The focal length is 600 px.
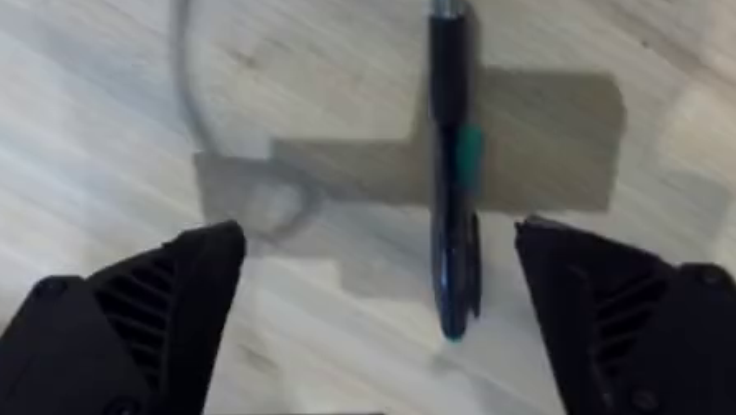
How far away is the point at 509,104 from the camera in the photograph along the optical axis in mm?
195

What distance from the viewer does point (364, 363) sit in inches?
10.50

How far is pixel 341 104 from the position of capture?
0.668ft

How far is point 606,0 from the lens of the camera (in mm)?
174

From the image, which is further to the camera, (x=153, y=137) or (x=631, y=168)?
(x=153, y=137)

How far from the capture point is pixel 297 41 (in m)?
0.194

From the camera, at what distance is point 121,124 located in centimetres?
22.0

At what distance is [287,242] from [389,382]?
0.275 ft

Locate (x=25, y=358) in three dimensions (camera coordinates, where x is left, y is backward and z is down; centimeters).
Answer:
(8.2, -14.5, 3.6)

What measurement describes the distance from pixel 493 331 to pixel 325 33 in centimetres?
13.6

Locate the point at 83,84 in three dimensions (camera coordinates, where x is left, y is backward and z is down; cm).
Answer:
(10.1, -21.4, -4.4)

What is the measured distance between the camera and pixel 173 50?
7.95 inches

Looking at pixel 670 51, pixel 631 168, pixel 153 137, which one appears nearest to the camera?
pixel 670 51

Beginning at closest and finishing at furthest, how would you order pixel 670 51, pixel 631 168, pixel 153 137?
pixel 670 51 → pixel 631 168 → pixel 153 137

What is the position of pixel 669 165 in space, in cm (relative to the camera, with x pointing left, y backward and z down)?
(-10.0, -19.8, -1.4)

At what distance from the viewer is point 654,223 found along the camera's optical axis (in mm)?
210

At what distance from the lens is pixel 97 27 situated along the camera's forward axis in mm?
201

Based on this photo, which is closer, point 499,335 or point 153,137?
point 153,137

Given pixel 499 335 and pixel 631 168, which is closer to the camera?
pixel 631 168

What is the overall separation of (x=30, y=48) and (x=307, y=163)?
10.3 cm

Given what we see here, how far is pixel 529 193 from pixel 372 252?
64 millimetres

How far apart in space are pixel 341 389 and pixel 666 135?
0.174 metres
